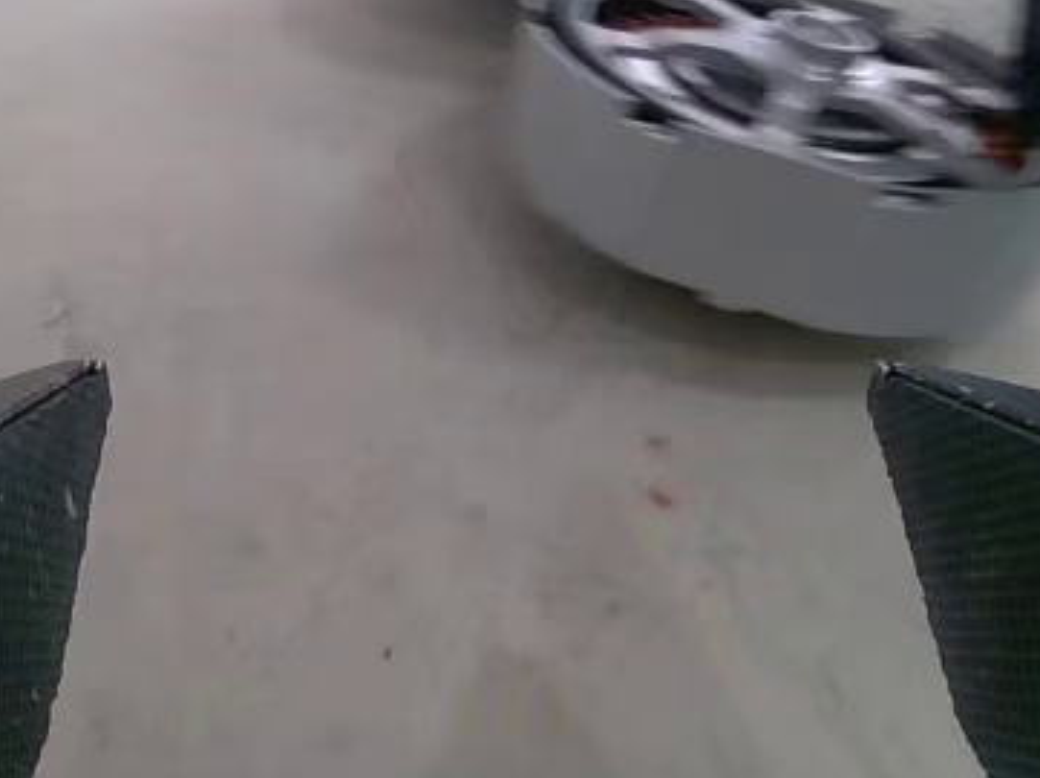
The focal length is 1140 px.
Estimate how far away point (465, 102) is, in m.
0.247
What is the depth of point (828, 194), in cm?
16.7
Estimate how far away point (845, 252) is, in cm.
17.1
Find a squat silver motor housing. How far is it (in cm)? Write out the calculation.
Position in the image: (787, 226)
Edge pixels: (510, 79), (1032, 281)
Apparent span = √((1032 - 510)² + (281 - 79)²) = 560 px
True span ≈ 9.1 cm
Distance = focal length × true span / apparent span = 1140 × 9.1 / 560 = 18.5 cm
